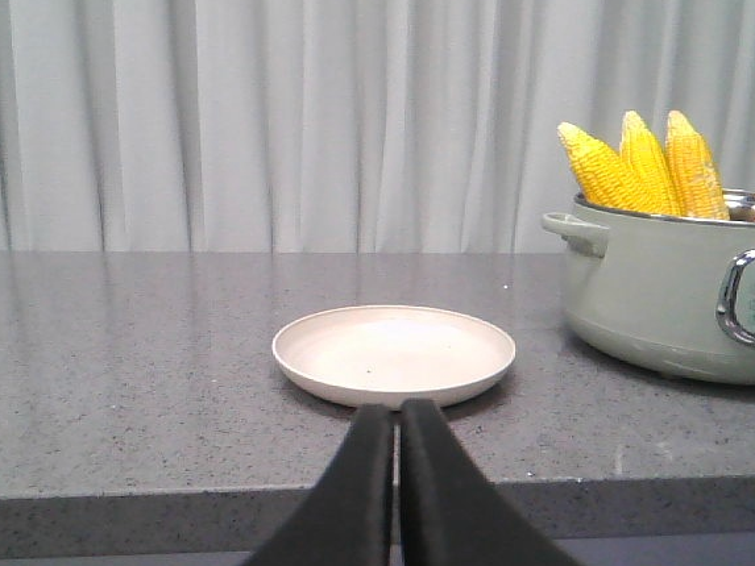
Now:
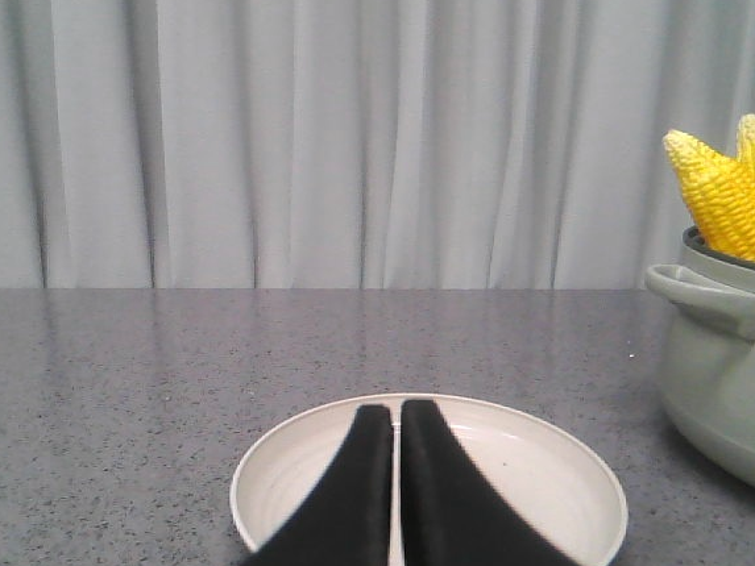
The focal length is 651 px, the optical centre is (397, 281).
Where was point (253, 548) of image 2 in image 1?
[292, 370]
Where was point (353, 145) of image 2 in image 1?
[350, 137]
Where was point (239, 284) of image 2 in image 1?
[259, 250]
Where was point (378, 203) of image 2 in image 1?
[371, 184]
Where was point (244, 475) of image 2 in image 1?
[279, 341]
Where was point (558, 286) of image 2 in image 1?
[516, 251]
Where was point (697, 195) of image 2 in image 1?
[577, 165]
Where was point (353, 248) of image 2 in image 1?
[351, 220]
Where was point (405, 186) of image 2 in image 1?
[391, 170]
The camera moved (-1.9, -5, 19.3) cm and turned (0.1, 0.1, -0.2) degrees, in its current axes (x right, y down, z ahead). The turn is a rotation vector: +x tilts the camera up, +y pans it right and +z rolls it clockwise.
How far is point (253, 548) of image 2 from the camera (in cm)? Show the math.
Match in image 1: (292, 370)
Lens distortion: small
With the camera's turn undone = (292, 370) rotated by (-0.1, -0.1, 0.2) degrees = (290, 371)
Shift in y = 371 − 548 = -177 px
Pixels from centre = 371 − 281 = 90 px
Depth = (focal length × move down − pixels from centre × move ahead) ÷ shift = (651 × (-5) − 90 × 19.3) ÷ (-177) = (-3255 − 1737) ÷ (-177) = -4992 ÷ (-177) = 28.2 cm
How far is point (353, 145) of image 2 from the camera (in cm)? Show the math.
Match in image 1: (350, 137)
Lens distortion: small
With the camera's turn undone = (350, 137) rotated by (-0.1, -0.1, 0.2) degrees = (349, 138)
Shift in y = 138 − 145 = -7 px, too small to triangulate
Depth by eye ≈ 76.0 cm
